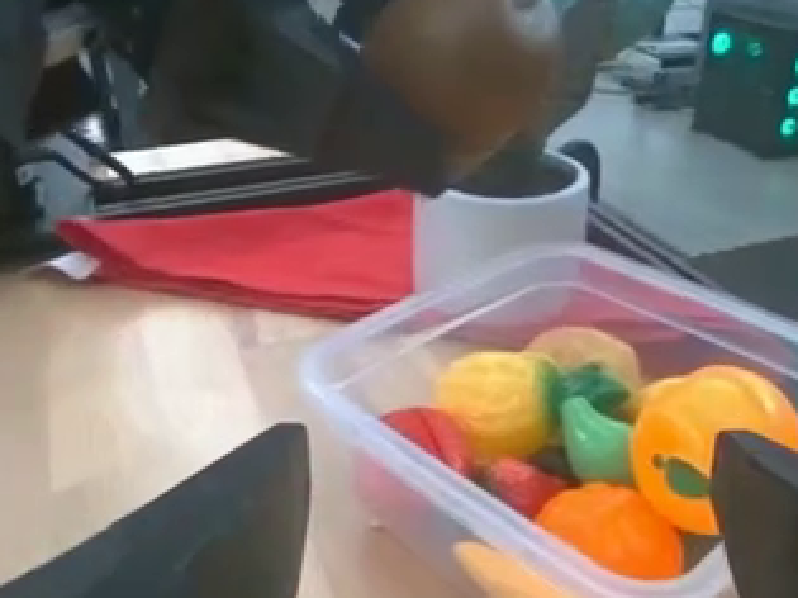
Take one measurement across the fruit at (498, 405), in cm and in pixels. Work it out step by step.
Physical span ≈ 4.9 cm
Endpoints: (434, 405), (553, 405)
Span in the image = 553 − 434 = 119 px
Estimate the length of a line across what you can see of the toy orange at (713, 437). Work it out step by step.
Physical span ≈ 5.2 cm
Endpoints: (649, 502), (760, 391)
Span in the image = √((760 − 649)² + (502 − 391)²) = 157 px
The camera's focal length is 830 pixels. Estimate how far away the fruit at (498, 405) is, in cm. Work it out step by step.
Depth = focal length × physical span / span in the image = 830 × 4.9 / 119 = 34.2 cm
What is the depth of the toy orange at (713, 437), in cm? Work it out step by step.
Depth = focal length × physical span / span in the image = 830 × 5.2 / 157 = 27.5 cm
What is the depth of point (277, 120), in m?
0.217
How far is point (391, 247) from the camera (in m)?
0.537
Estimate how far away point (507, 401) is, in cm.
33.4
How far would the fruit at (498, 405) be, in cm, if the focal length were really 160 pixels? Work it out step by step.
Depth = focal length × physical span / span in the image = 160 × 4.9 / 119 = 6.6 cm
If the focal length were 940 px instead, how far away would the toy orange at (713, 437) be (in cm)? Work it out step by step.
Depth = focal length × physical span / span in the image = 940 × 5.2 / 157 = 31.1 cm
